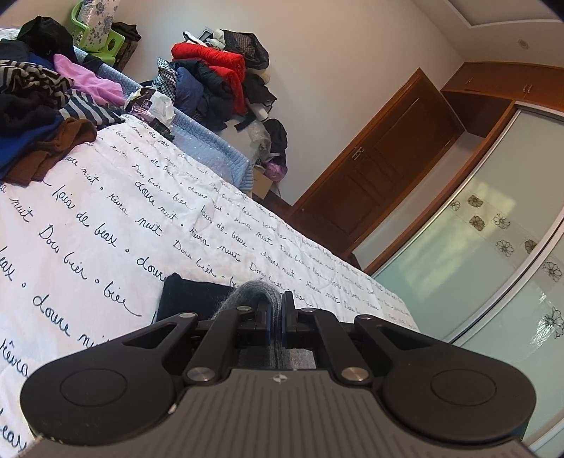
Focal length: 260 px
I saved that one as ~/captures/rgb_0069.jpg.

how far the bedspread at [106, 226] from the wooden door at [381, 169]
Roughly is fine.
266 cm
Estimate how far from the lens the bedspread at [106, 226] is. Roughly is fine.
29 cm
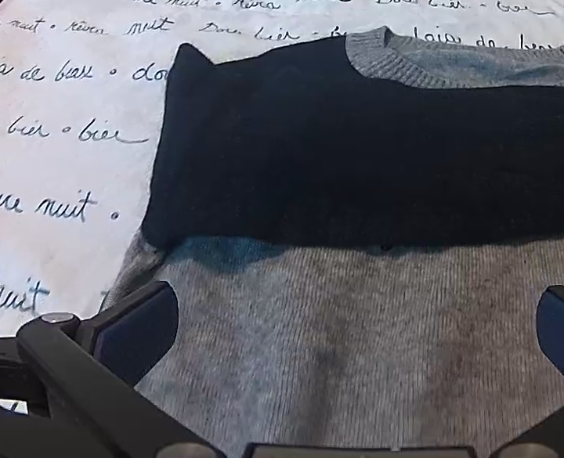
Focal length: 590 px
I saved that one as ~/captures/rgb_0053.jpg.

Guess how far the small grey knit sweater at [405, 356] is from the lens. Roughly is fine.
22 cm
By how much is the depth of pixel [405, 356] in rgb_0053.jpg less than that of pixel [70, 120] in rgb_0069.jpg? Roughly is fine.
9 cm
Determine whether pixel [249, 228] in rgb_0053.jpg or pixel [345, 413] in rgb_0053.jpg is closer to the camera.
pixel [345, 413] in rgb_0053.jpg
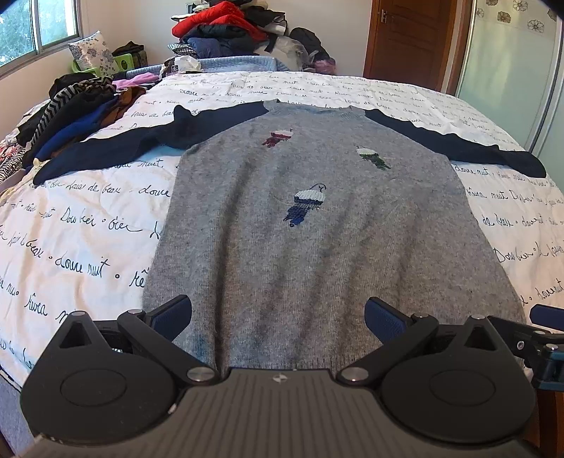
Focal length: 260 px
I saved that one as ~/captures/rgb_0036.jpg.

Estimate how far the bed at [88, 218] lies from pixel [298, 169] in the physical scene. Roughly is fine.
28 cm
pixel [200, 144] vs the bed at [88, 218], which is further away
pixel [200, 144]
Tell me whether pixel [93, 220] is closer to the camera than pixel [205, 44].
yep
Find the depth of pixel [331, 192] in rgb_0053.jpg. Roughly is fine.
28 cm
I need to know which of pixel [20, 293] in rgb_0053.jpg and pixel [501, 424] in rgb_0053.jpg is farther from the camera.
pixel [20, 293] in rgb_0053.jpg
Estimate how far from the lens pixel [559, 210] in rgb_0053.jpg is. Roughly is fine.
26 cm
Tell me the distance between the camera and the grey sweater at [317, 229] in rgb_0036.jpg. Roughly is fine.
26 cm
